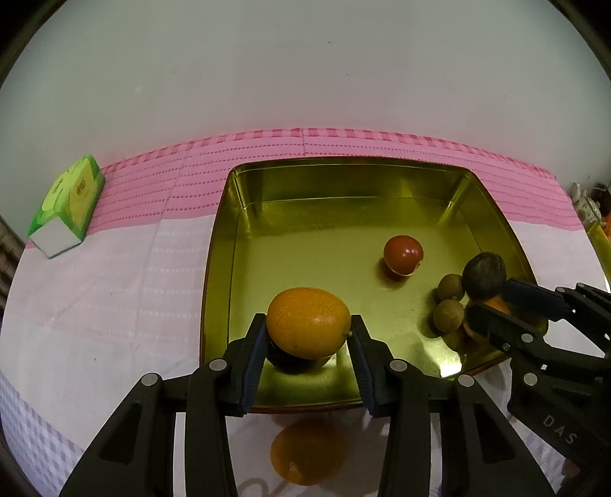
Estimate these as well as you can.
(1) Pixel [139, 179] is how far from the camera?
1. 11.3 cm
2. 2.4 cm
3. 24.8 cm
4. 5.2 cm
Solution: 3
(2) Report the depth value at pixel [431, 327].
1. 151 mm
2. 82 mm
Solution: 1
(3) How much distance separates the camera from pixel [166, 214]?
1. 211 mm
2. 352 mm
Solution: 1
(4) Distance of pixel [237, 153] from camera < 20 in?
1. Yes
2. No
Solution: 1
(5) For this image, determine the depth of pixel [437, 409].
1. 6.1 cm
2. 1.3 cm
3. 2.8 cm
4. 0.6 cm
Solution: 1
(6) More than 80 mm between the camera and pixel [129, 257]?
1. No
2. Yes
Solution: 2
